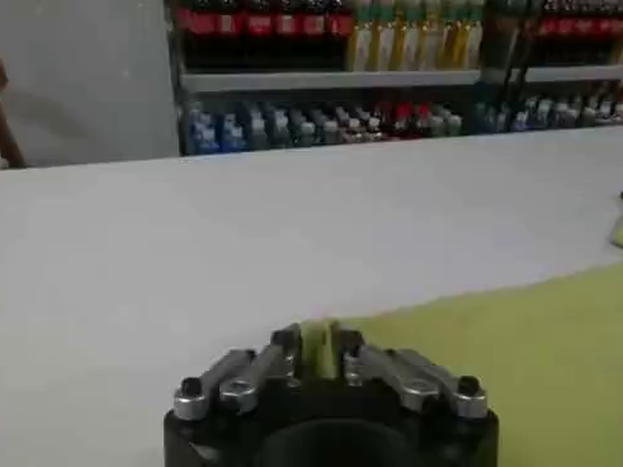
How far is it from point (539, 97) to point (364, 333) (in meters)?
1.675

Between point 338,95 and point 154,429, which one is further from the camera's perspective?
point 338,95

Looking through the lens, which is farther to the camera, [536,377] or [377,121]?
[377,121]

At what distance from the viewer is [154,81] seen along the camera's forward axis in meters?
1.528

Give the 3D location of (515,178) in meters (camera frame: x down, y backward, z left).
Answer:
(-0.056, -0.435, -0.207)

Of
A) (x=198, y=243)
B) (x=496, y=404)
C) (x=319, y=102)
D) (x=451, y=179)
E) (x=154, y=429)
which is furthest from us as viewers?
(x=319, y=102)

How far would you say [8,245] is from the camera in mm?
286

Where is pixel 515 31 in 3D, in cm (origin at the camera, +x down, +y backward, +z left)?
(-55.9, -118.4, -56.3)

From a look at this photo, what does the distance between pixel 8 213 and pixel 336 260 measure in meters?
0.265

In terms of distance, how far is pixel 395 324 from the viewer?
0.243 meters

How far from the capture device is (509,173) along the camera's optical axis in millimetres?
447

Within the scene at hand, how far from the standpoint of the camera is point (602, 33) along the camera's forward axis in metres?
1.407

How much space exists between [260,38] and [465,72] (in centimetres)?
62.6

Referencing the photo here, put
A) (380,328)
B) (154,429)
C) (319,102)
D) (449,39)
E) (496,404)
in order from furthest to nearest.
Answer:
1. (319,102)
2. (449,39)
3. (380,328)
4. (496,404)
5. (154,429)

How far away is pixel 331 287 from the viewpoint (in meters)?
0.268

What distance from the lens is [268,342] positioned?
0.739ft

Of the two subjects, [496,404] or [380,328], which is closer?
[496,404]

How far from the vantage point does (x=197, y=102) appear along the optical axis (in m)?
1.307

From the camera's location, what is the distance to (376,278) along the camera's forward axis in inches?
10.99

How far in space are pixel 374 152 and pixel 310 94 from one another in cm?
99.9

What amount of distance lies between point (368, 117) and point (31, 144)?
4.127ft

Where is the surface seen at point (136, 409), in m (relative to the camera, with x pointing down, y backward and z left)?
(0.080, -0.185, 0.080)

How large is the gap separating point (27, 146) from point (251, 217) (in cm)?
161.1
